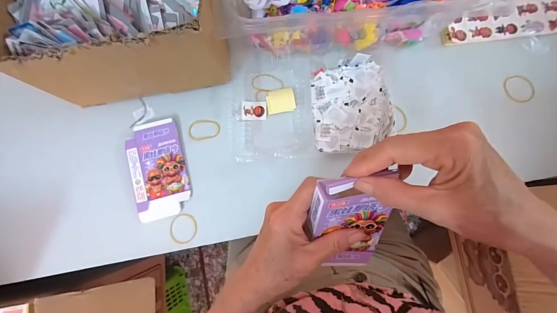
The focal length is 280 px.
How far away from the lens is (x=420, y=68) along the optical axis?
1.501 feet

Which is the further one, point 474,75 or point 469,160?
point 474,75

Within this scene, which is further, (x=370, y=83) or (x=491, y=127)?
(x=491, y=127)

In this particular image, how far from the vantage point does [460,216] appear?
18.3 centimetres

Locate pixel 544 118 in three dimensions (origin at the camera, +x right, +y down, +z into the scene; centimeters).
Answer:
(42.7, -6.1, 44.7)

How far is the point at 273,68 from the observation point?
45.6cm

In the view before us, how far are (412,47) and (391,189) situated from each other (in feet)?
1.110

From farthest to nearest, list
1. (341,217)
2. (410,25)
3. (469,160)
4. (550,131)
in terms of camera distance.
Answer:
(550,131), (410,25), (341,217), (469,160)

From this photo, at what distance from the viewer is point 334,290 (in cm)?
33.1

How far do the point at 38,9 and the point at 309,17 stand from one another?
0.375 meters

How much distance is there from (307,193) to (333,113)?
0.215m

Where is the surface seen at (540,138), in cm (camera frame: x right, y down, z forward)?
(42.7, -3.0, 45.4)

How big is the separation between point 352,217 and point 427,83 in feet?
1.090

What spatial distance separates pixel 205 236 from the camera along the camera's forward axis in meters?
0.435

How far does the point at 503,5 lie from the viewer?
1.499 ft

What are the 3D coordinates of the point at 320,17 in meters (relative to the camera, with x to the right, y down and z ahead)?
(0.063, -0.207, 0.417)

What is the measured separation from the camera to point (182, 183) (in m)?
0.436

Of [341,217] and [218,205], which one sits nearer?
[341,217]

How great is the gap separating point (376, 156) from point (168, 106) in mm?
372

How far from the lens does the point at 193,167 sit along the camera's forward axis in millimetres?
441

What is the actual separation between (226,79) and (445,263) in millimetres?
797

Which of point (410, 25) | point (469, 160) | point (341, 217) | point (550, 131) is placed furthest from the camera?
point (550, 131)

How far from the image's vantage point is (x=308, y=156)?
0.436 meters
